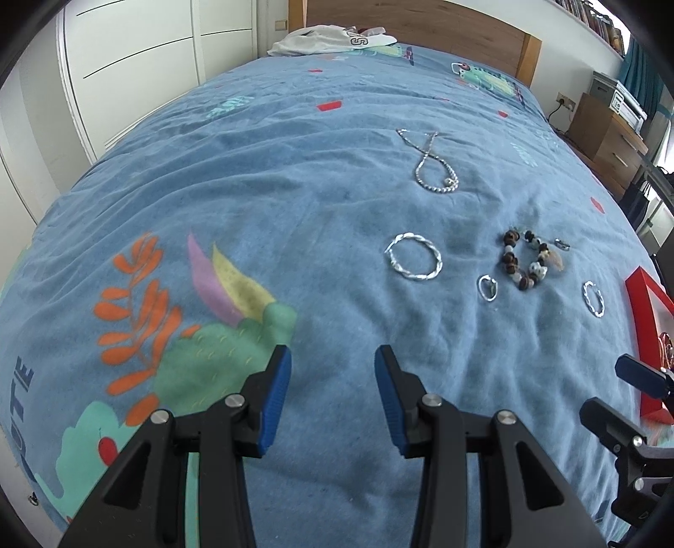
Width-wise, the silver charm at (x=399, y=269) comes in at 0.04 m.
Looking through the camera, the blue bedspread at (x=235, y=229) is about 0.18 m away.
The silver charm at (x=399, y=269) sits 0.17 m from the camera.
